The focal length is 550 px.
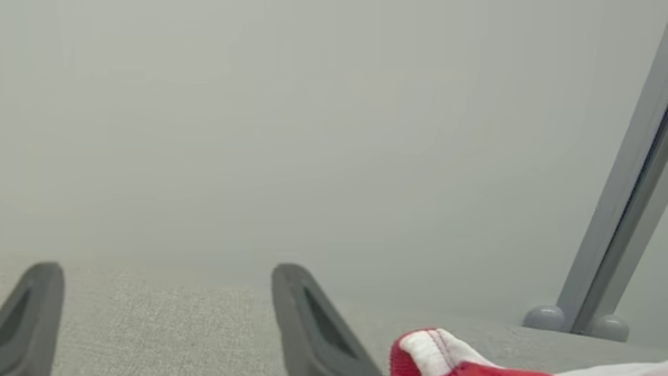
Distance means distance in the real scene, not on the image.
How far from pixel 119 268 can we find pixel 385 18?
0.387 m

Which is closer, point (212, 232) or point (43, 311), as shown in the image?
point (43, 311)

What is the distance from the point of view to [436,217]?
2.268 feet

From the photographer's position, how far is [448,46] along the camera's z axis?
631 millimetres

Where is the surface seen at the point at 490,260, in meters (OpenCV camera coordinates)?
(0.178, 0.088, 0.710)

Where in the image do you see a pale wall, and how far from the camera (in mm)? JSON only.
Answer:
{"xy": [186, 56], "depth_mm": 628}

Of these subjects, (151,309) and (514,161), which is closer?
(151,309)

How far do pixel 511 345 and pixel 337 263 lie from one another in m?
0.342

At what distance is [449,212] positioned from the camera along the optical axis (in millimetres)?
690

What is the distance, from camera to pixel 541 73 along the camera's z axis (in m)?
0.641

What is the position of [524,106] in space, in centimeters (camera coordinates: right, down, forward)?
(19.1, -8.3, 65.1)

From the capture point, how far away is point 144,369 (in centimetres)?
28.1

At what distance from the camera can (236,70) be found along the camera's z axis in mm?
634

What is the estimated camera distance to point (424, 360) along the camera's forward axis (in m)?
0.242

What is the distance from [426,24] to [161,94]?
0.297 meters

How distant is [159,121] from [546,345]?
0.467 meters

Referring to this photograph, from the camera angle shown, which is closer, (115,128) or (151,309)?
(151,309)

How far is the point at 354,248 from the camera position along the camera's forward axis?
707 millimetres
